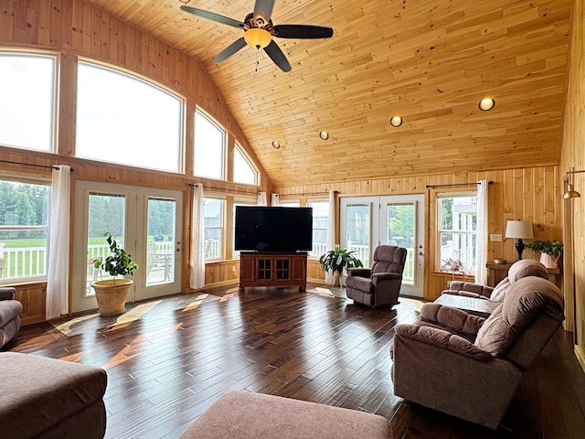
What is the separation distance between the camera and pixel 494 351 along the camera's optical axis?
6.86 ft

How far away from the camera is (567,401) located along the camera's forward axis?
251cm

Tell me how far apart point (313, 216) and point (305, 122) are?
8.27 feet

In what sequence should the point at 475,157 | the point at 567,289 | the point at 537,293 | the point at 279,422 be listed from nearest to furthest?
the point at 279,422, the point at 537,293, the point at 567,289, the point at 475,157

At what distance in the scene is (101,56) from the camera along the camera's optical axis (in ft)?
16.2

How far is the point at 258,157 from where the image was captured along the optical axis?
25.1 ft

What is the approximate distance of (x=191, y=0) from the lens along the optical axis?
4.27 m

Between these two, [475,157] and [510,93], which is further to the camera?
[475,157]

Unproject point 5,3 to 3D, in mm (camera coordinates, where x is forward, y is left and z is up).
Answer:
(4086, 3864, 2906)

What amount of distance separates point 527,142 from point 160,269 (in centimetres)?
665

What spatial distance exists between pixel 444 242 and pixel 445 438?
4.40 meters

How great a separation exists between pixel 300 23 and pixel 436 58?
1.97 meters

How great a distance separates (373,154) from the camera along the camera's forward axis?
238 inches

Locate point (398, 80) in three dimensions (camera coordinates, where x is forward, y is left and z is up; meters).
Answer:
(4.58, -1.59, 2.09)

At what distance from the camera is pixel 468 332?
2.70 metres

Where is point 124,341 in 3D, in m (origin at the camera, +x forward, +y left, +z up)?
(3.64, 2.01, -1.46)

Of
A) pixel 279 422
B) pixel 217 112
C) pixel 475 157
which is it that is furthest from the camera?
pixel 217 112

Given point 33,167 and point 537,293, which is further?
point 33,167

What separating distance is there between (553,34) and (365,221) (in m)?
4.23

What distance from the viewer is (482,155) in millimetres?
5176

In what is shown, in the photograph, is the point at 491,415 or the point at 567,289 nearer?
the point at 491,415

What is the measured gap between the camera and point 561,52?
3.61m

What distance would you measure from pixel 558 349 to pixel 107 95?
291 inches
